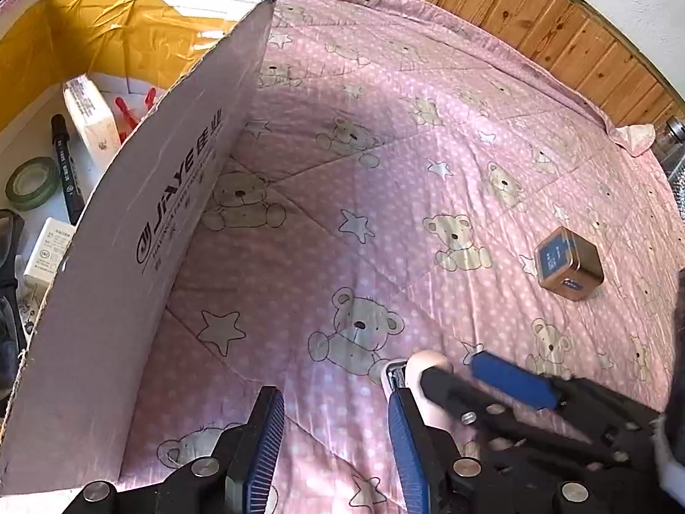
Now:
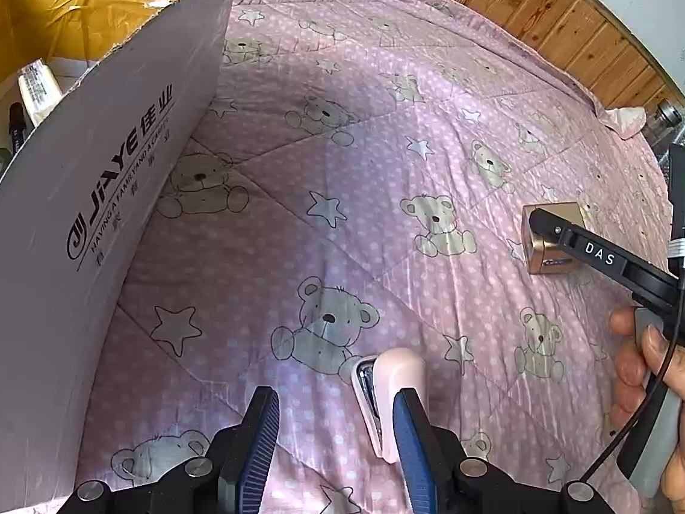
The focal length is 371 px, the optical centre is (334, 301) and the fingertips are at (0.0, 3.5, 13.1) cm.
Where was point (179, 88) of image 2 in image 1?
[227, 111]
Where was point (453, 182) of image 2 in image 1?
[470, 201]
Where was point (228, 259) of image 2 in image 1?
[268, 269]
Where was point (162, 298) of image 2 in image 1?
[207, 303]
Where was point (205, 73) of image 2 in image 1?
[246, 97]
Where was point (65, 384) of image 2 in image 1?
[123, 378]
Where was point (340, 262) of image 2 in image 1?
[369, 275]
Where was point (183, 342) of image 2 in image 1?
[228, 343]
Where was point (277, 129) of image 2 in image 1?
[310, 151]
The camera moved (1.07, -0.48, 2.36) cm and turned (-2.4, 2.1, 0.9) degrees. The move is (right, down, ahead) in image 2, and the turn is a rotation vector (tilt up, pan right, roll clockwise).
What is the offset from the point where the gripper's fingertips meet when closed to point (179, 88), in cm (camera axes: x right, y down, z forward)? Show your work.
Same point in image 1: (227, 111)
Lens distortion: too large to triangulate
Depth by eye ≈ 16.8 cm
Right of the camera ≈ -8.6 cm
Down from the camera ≈ -11.9 cm
Offset = (right, down, depth) - fingertips = (-8.6, -11.9, 16.8) - (0.0, 3.5, 13.1) = (-8.6, -15.4, 3.7) cm
Is that point where the fingertips would close? no
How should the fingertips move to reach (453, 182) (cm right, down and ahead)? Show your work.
Same point in image 1: (470, 201)
Lens distortion: small
With the camera's turn undone = (470, 201) rotated by (2.4, -2.1, -0.9) degrees = (455, 183)
Disparity in x = 455 - 453 = 2 px, too small to triangulate
Depth by eye ≈ 30.7 cm
Right of the camera ≈ 10.6 cm
Down from the camera ≈ -10.7 cm
Offset = (right, down, depth) - fingertips = (10.6, -10.7, 30.7) - (0.0, 3.5, 13.1) = (10.6, -14.2, 17.6) cm
Is that point where the fingertips would close? no
